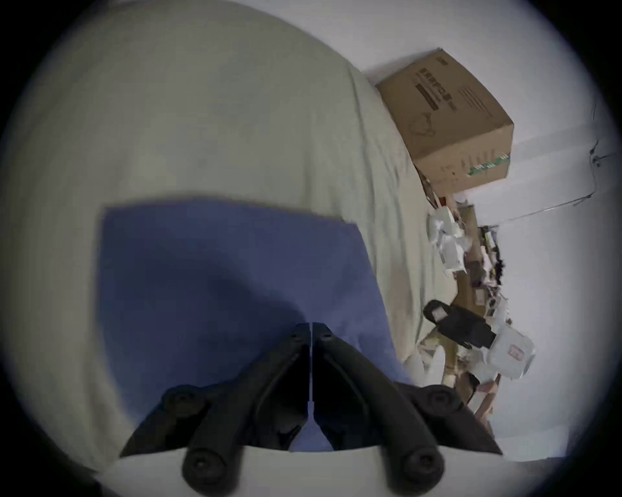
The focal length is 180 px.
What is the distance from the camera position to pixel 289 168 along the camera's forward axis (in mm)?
167

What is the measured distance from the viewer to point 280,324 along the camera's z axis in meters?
0.127

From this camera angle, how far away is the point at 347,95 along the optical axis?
33.7 cm

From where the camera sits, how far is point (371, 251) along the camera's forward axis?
0.755 feet

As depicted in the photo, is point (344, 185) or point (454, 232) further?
point (454, 232)

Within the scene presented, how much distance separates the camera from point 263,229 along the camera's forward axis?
0.473 feet

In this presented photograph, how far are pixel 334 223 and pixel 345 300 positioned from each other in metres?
0.079

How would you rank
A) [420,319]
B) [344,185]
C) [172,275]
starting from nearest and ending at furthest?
[172,275] → [344,185] → [420,319]

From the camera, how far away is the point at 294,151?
17.7 centimetres

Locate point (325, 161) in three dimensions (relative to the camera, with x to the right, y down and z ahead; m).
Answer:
(0.018, -0.107, 0.207)

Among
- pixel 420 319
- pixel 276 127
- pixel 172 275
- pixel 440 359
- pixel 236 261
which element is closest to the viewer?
pixel 172 275

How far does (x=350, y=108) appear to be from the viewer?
12.64 inches

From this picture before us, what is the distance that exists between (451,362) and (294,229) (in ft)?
4.340

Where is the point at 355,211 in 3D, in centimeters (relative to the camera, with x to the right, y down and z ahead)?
(5.6, -4.8, 22.5)

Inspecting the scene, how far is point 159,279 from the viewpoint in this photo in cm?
9.0

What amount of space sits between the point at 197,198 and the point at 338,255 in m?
0.134

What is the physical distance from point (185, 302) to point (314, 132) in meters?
0.232

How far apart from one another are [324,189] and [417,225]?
337 mm

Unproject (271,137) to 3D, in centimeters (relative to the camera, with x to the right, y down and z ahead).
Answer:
(-4.0, -11.3, 16.1)

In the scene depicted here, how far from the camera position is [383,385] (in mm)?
51

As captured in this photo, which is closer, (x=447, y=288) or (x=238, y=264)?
(x=238, y=264)

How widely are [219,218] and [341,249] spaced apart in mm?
119

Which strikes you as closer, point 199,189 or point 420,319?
point 199,189
